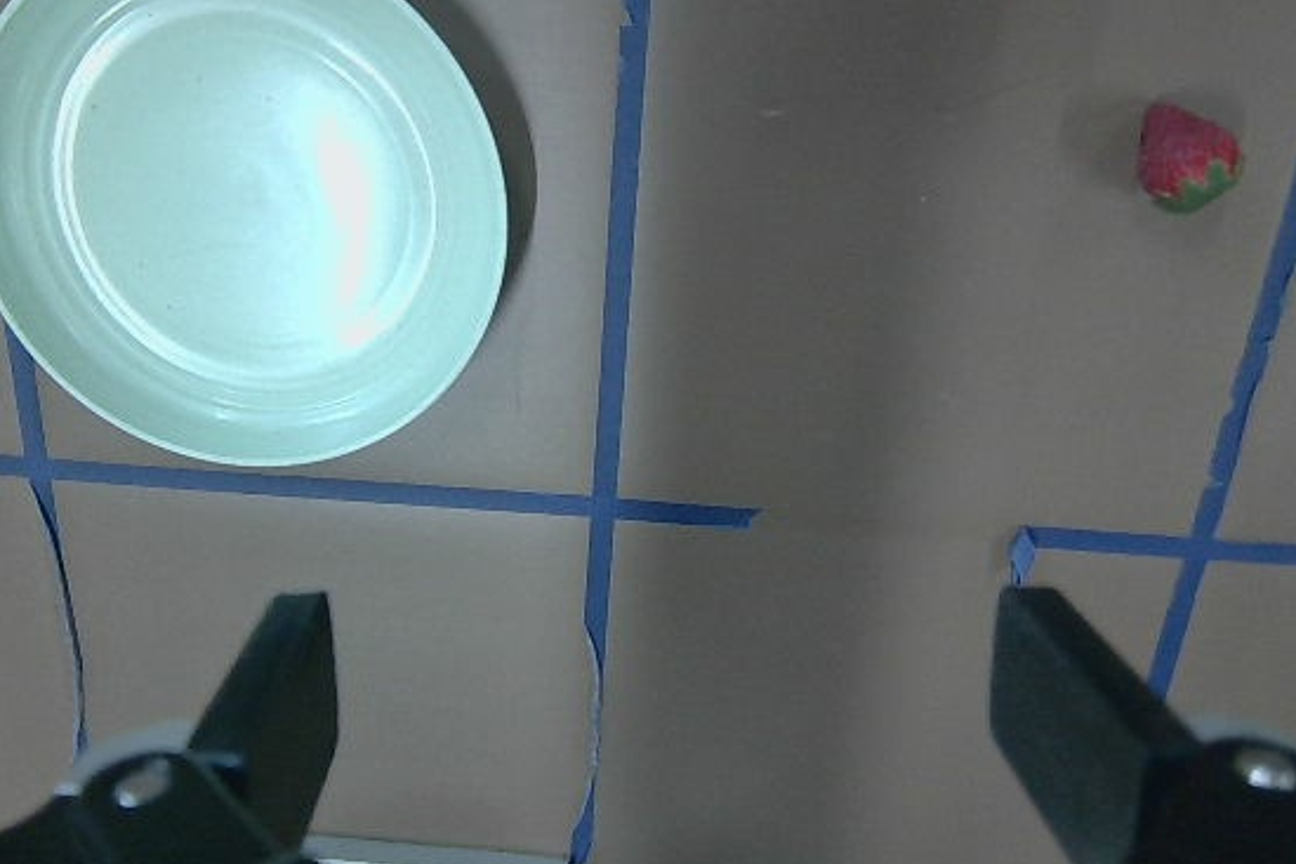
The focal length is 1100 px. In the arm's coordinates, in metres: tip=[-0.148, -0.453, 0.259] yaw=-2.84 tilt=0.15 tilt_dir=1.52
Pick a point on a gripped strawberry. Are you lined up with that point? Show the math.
Gripped strawberry: pixel (1188, 154)
Spot straight below the gripper: (664, 214)
Gap right in the image ≈ 0.170 m
Gap up in the image ≈ 0.025 m
Image right, in the arm's axes = (cos(yaw), sin(yaw)) = (cos(-2.84), sin(-2.84)) = (-0.955, -0.297)
Image up, in the arm's axes = (-sin(yaw), cos(yaw)) = (0.297, -0.955)
Move = gap right × image right + gap up × image up = 0.170 × (-0.955, -0.297) + 0.025 × (0.297, -0.955) = (-0.155, -0.074) m
New position = tip + move = (-0.148, -0.453) + (-0.155, -0.074) = (-0.303, -0.527) m
Distance to move = √((-0.155)² + (-0.074)²) = 0.172 m
Lined up (within 0.02 m)? 0.172 ≥ 0.02, so no
